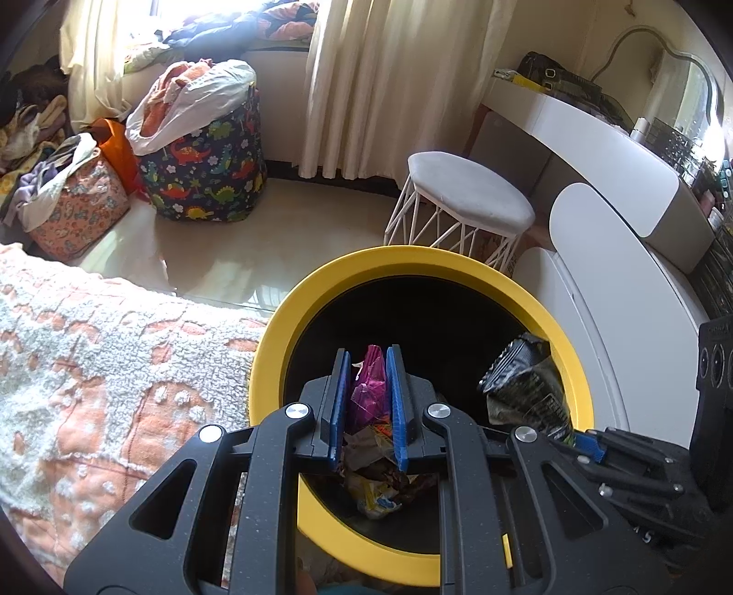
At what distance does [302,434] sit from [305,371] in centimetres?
13.0

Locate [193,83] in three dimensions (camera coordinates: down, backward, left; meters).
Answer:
(-0.648, -0.573, 0.539)

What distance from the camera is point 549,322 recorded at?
23.2cm

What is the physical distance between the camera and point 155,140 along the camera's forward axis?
602 mm

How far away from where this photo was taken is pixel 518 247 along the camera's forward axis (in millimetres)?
697

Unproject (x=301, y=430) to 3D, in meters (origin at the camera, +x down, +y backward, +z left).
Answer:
(0.040, -0.073, 0.019)

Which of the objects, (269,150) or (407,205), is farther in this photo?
(269,150)

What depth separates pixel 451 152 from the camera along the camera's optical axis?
3.507ft

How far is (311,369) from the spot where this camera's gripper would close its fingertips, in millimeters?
90

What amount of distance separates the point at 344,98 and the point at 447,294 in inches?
37.01

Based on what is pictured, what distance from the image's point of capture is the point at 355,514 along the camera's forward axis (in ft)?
0.75

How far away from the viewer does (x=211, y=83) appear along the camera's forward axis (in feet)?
1.97

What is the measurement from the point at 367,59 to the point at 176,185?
2.674 feet

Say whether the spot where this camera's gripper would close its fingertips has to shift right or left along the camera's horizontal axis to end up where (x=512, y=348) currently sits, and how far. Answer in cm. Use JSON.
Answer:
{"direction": "right", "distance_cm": 7.8}

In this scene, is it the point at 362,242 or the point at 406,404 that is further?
the point at 362,242

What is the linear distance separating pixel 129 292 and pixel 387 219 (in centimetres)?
111.6

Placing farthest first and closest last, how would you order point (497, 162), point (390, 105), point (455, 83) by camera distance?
point (497, 162)
point (390, 105)
point (455, 83)

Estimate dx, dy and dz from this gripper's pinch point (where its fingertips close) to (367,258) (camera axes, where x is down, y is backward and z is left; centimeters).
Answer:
(-6.3, -11.1, -0.2)

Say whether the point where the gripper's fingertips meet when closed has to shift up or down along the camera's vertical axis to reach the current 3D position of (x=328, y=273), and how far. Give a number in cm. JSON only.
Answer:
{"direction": "up", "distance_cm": 4.9}

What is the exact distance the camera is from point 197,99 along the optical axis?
59.2cm

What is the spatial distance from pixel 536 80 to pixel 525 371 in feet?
3.96

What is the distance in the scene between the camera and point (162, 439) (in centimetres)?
12.7

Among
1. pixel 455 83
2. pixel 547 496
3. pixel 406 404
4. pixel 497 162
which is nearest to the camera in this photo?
pixel 547 496

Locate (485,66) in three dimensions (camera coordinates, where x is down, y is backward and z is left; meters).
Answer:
(-0.861, -0.747, -0.458)

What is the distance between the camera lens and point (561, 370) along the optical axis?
0.21 meters

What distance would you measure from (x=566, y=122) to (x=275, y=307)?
38.28 inches

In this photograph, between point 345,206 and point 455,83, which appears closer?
point 455,83
